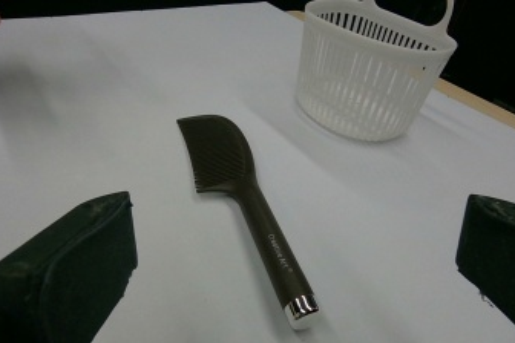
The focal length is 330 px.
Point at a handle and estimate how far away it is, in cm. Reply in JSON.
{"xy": [293, 291], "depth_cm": 17.4}
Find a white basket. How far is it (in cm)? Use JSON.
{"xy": [374, 55], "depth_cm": 26.2}
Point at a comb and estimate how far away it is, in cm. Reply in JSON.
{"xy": [215, 140], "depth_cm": 29.0}
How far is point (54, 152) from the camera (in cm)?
26.4
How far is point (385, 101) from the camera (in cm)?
28.8
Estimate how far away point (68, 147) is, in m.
0.270
